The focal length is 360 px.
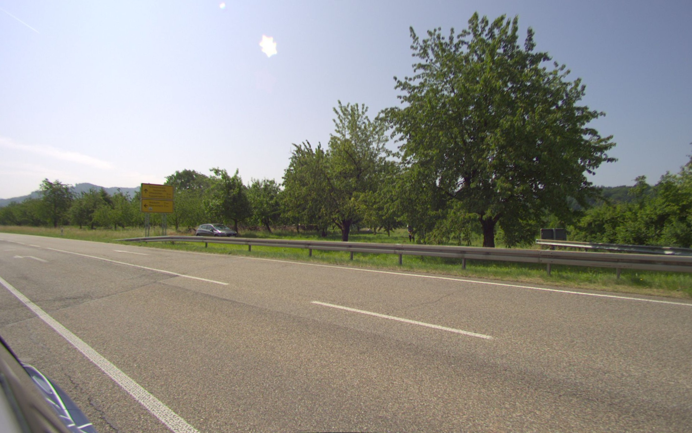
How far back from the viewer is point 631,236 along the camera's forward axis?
37789mm

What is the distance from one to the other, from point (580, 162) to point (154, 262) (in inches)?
607

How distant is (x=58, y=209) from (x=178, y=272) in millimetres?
83796

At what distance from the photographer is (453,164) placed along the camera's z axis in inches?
564

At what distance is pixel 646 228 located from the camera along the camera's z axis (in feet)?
122

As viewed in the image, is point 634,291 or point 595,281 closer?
point 634,291

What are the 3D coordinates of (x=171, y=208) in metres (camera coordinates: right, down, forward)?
(-13.28, -0.52, 28.27)

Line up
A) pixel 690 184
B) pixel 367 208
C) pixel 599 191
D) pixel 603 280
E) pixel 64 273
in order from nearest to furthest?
pixel 603 280, pixel 64 273, pixel 599 191, pixel 367 208, pixel 690 184

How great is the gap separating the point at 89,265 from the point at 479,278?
542 inches

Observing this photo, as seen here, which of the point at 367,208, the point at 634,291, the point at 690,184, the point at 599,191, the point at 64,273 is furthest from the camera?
the point at 690,184

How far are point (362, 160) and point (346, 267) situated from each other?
30.6 feet

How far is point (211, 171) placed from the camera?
32.1 m

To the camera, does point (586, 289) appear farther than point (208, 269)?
No

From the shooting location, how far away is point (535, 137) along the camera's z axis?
1322 centimetres

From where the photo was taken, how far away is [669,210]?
3523 centimetres

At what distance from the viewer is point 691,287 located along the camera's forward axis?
6734 millimetres

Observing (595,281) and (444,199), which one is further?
(444,199)

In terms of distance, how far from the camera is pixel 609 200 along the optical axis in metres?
14.1

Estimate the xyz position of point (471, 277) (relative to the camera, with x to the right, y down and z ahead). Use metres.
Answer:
(3.28, 1.51, 8.99)

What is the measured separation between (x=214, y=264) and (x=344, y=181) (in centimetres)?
923

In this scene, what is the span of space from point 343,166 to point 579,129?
43.8ft

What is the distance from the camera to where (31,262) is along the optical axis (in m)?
14.7

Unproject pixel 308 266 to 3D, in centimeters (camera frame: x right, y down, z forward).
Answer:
(-106, 163, 1178)
